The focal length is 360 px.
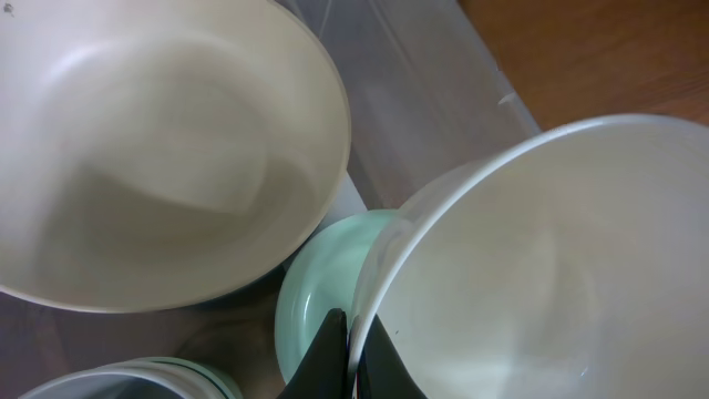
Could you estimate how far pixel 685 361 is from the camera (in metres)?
0.13

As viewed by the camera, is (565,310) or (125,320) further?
(125,320)

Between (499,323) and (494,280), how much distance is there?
18mm

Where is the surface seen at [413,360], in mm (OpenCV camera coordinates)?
(20, 56, 126)

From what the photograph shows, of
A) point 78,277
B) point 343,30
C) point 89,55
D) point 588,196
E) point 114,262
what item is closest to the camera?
point 588,196

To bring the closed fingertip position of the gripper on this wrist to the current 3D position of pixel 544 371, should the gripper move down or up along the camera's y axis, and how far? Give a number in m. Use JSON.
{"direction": "down", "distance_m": 0.033}

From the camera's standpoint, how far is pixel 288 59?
0.759ft

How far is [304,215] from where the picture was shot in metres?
0.20

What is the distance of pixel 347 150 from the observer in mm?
203

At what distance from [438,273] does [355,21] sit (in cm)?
27.7

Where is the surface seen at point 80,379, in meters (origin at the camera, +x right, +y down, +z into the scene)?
(-0.081, 0.053, 0.105)

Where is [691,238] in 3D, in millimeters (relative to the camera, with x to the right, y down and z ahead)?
(115, 13, 122)

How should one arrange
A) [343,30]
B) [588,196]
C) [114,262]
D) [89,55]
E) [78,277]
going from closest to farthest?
[588,196] → [78,277] → [114,262] → [89,55] → [343,30]

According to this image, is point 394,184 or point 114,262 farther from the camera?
point 394,184

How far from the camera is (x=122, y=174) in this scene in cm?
21.5

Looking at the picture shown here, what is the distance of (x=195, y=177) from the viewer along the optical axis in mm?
225

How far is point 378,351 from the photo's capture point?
69 mm

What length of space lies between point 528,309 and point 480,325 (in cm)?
2.1

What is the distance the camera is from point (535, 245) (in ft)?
0.43

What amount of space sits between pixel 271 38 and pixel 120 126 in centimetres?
11.0

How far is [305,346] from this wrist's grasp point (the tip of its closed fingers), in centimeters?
12.3

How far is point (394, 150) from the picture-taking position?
0.29m

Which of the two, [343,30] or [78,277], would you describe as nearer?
[78,277]

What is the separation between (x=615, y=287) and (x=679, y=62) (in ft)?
1.30

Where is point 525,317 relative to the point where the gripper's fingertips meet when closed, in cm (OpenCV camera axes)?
(6.6, 1.1, 4.2)

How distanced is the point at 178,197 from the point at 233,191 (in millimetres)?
32

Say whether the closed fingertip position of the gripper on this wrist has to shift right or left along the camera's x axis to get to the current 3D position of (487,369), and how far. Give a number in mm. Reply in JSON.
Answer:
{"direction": "right", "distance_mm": 51}
